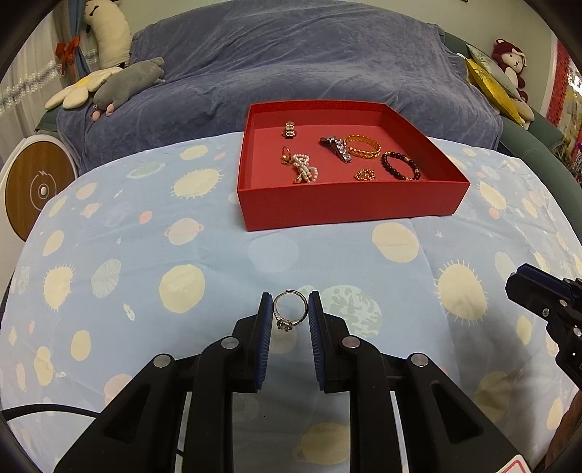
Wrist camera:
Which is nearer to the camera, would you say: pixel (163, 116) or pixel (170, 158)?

Pixel (170, 158).

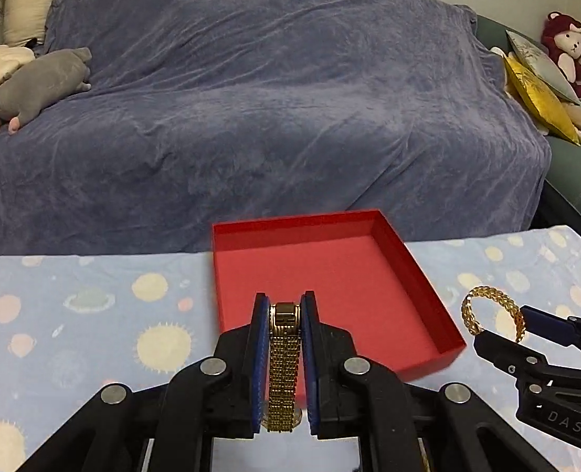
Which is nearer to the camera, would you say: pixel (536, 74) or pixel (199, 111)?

Pixel (199, 111).

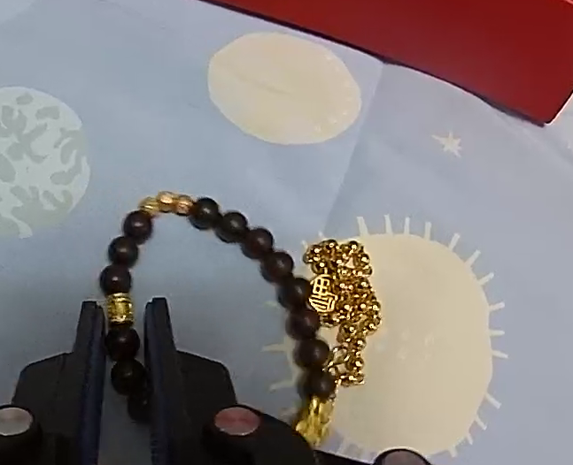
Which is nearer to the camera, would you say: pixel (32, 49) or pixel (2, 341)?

Pixel (2, 341).

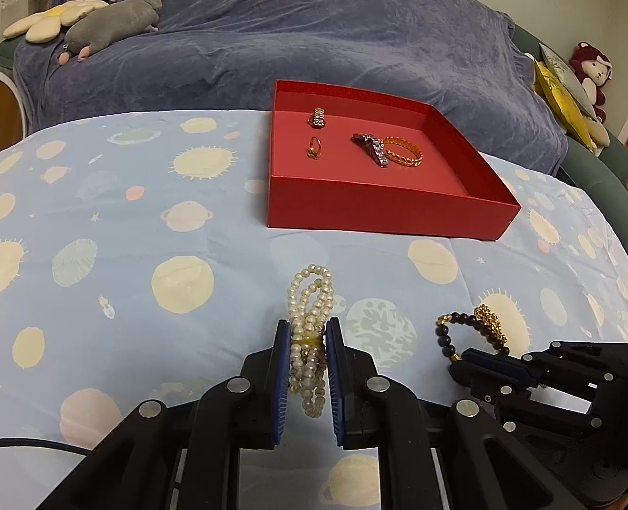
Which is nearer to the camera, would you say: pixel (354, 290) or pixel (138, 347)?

Pixel (138, 347).

